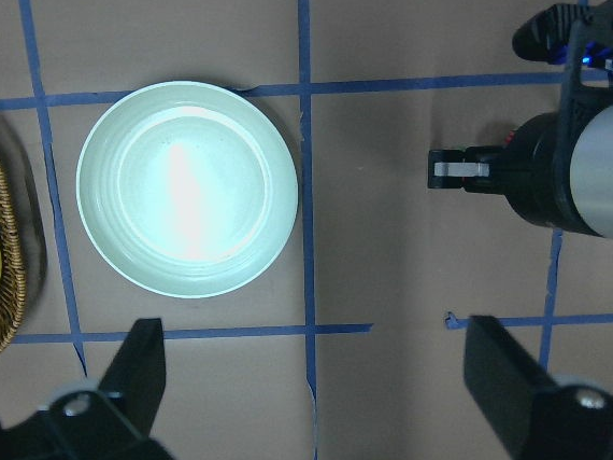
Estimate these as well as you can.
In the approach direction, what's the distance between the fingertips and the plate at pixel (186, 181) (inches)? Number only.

12.1

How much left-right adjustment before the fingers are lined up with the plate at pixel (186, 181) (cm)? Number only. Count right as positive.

-10.2

